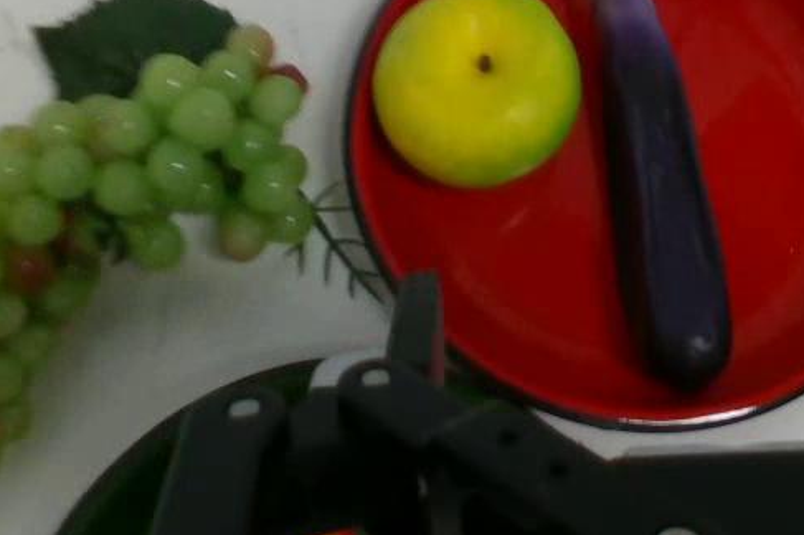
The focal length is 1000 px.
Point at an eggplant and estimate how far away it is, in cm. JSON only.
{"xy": [667, 241], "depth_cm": 38.6}
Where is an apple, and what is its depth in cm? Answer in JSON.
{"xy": [476, 76], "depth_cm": 37.5}
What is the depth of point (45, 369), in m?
0.386
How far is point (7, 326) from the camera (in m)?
0.355
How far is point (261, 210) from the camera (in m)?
0.377
